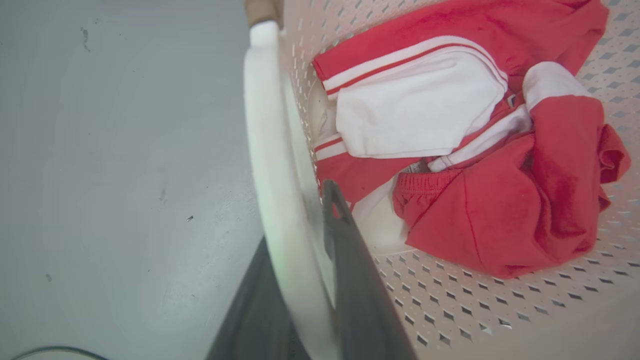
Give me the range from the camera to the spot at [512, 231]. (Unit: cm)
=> 18.0 centimetres
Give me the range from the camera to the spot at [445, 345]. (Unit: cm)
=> 14.6 centimetres
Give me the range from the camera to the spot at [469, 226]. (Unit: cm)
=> 19.0 centimetres
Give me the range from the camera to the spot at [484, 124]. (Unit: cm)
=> 20.3 centimetres
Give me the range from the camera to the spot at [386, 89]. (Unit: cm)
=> 20.0 centimetres
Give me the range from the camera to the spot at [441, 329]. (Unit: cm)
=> 15.6 centimetres
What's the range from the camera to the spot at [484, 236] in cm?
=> 18.7 centimetres
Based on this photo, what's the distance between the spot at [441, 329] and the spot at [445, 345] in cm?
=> 1.2 centimetres
